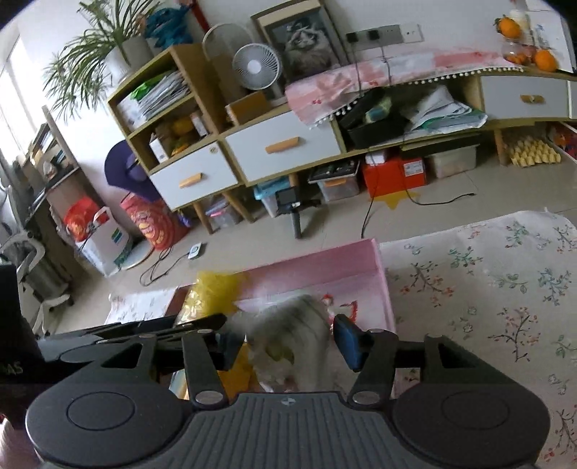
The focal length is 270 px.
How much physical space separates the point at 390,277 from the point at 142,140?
3.643 feet

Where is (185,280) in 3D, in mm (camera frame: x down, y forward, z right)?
(102, 1029, -424)

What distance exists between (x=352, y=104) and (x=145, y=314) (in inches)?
31.14

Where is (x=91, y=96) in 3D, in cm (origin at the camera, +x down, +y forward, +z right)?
(-75.1, 83.6, -94.2)

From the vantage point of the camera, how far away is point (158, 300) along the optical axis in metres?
0.402

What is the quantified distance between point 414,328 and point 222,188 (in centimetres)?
92.2

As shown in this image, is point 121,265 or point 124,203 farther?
point 121,265

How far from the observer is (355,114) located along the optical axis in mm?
738

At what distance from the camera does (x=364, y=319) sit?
237 millimetres

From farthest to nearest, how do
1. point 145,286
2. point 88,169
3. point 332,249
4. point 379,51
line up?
point 88,169, point 145,286, point 379,51, point 332,249

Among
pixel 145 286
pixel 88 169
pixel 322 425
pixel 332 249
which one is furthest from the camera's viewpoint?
pixel 88 169

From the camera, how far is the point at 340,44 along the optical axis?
77.7 cm

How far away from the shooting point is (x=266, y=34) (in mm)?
768

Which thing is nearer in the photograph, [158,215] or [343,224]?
[343,224]

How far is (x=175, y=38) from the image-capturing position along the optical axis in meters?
0.727

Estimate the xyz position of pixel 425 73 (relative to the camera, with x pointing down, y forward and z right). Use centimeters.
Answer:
(-56.7, 61.3, 42.2)

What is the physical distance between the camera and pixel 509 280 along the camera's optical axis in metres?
0.194

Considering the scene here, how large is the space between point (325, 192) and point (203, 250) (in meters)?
0.578

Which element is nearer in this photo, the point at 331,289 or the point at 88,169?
the point at 331,289

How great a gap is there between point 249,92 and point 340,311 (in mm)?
924

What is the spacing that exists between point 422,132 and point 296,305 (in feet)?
2.774

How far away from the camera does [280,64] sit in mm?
753

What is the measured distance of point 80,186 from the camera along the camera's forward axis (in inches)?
54.13
